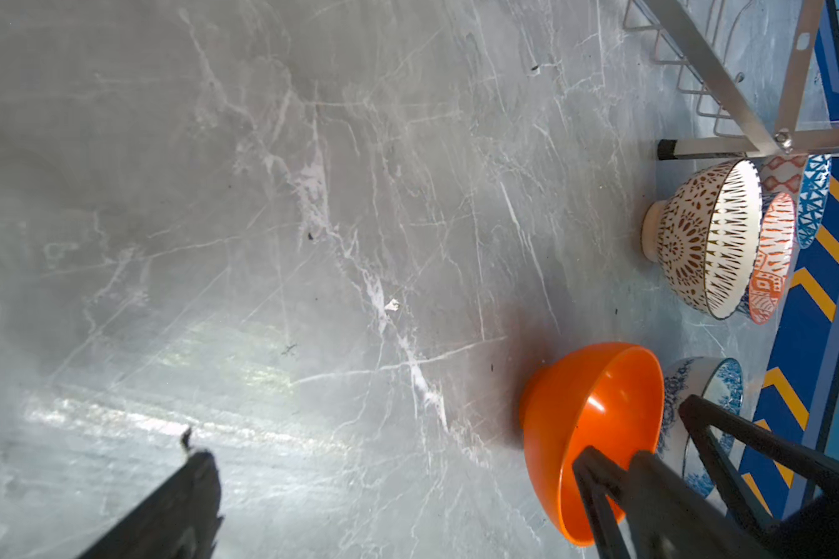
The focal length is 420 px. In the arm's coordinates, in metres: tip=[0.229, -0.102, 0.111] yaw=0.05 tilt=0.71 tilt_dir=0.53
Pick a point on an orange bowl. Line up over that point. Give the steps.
Orange bowl: pixel (579, 401)
Where the gripper would land: (271, 335)
Gap right in the image: about 0.142 m
Gap up in the image: about -0.052 m
Image right, in the arm's axes = (cos(yaw), sin(yaw)) = (cos(0.05), sin(0.05)) = (0.999, 0.050)
Image up, in the arm's axes = (-sin(yaw), cos(yaw)) = (-0.050, 0.999)
Move = gap right * image right + gap up * image up = 0.142 * (0.999, 0.050) + (-0.052) * (-0.050, 0.999) = (0.144, -0.045) m
Target = tip + move = (0.229, -0.102) + (0.144, -0.045) = (0.373, -0.147) m
Distance to move = sqrt(0.144^2 + (-0.045)^2) = 0.151 m
Lined up to begin with (within 0.02 m)? 0.151 >= 0.02, so no
